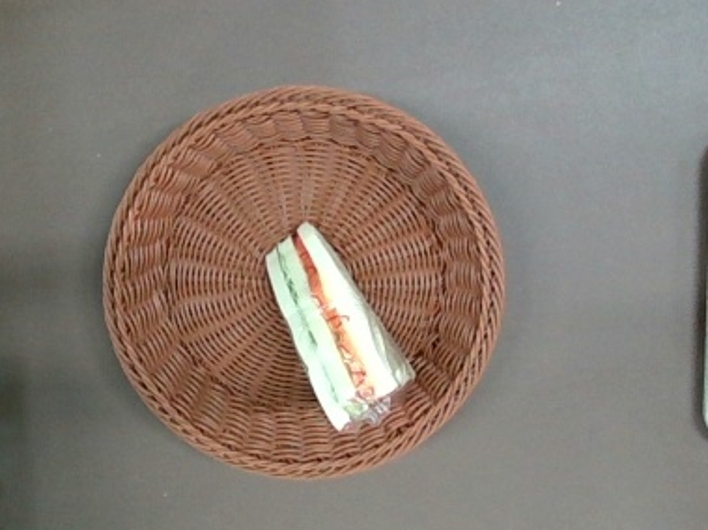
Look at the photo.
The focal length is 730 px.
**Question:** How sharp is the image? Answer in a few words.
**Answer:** Slightly soft and blurry

**Question:** How far from the camera would you say pixel <60, 226> is?
**Answer:** The camera is 0.564 m from pixel <60, 226>.

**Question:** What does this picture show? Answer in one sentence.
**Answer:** A sandwich in clear wrapping lies in a round brown woven basket on a plain grey surface.

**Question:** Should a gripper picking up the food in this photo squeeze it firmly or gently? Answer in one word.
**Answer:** Gently

**Question:** Tell me how far into the scene the basket @ <184, 221> sits, measured from the camera.
**Answer:** Approximately 0.554 m.

